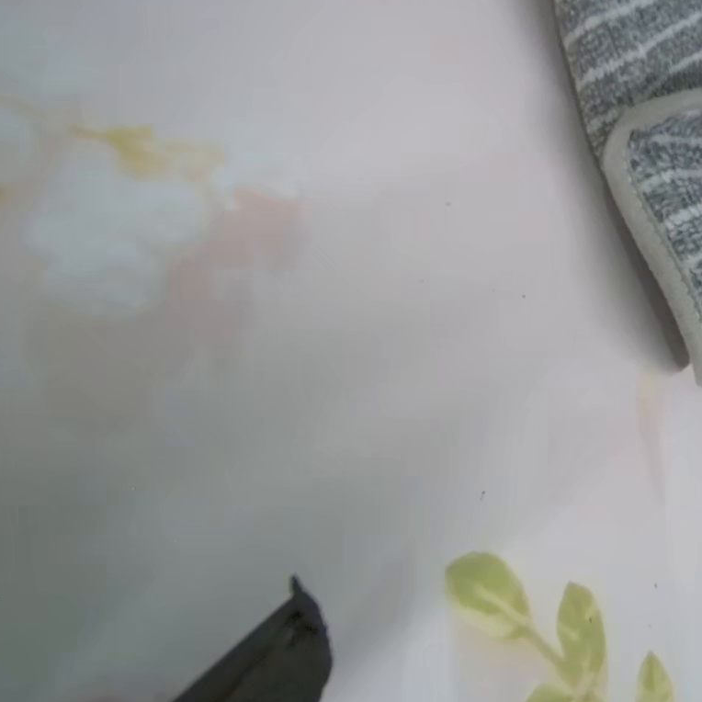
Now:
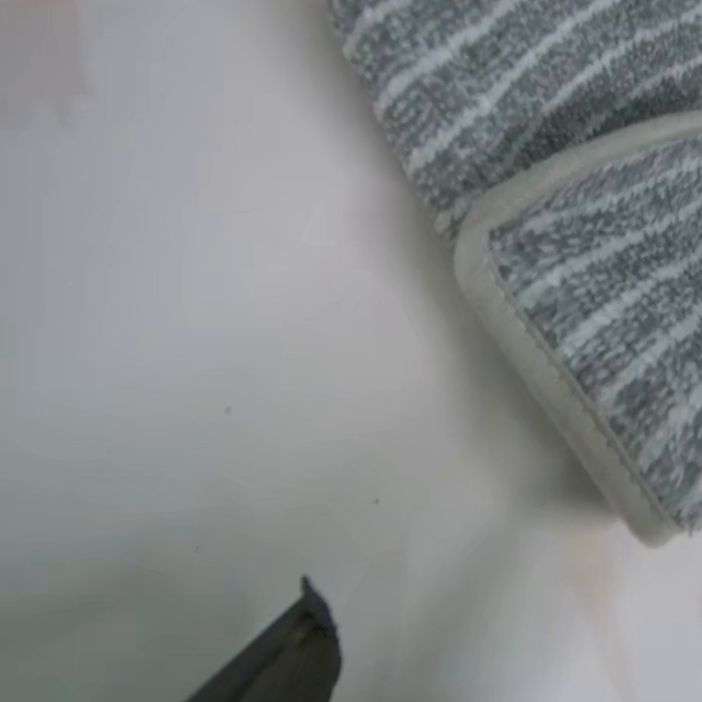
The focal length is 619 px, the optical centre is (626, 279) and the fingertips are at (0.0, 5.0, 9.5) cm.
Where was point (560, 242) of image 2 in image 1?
[672, 156]
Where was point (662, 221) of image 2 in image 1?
out of view
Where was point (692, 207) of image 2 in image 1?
out of view
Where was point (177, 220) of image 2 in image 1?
[435, 75]
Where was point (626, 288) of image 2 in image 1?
out of view
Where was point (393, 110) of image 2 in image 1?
[583, 39]
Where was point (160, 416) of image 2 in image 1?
[412, 193]
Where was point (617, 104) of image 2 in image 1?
out of view
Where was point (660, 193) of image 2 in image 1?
out of view
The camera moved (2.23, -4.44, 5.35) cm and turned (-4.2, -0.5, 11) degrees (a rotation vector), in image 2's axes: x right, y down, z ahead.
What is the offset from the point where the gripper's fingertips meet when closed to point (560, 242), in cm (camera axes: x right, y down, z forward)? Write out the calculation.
Same point in image 1: (672, 156)
Lens distortion: small
Corrected for the turn = (672, 156) rotated by (4.2, 0.5, -11) degrees = (649, 101)
Disparity in y = 101 − 242 = -141 px
Pixels from centre = 101 − 279 = -178 px
Depth = (focal length × move down − pixels from centre × move ahead) ÷ disparity = (619 × (-4.44) − (-178) × 5.35) ÷ (-141) = (-2748.36 − (-952.3)) ÷ (-141) = -1796.06 ÷ (-141) = 12.7 cm
Right of the camera = (x − centre x) × depth ÷ focal length = (560 − 626) × 12.7 ÷ 619 = -1.4 cm
Down from the camera = (y − centre y) × depth ÷ focal length = (242 − 279) × 12.7 ÷ 619 = -0.8 cm
Offset = (right, down, depth) − fingertips = (-1.4, -0.8, 12.7) − (0.0, 5.0, 9.5) = (-1.4, -5.8, 3.2) cm
Would closing now pinch that exact spot? no
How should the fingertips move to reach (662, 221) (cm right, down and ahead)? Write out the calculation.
Same point in image 1: out of view, so can't triangulate
Estimated depth ≈ 15.1 cm
Right of the camera = (x − centre x) × depth ÷ focal length = (662 − 626) × 15.1 ÷ 619 = 0.9 cm
Down from the camera = (y − centre y) × depth ÷ focal length = (221 − 279) × 15.1 ÷ 619 = -1.4 cm
Offset = (right, down, depth) − fingertips = (0.9, -1.4, 15.1) − (0.0, 5.0, 9.5) = (0.9, -6.4, 5.6) cm
Would closing now pinch that exact spot? no
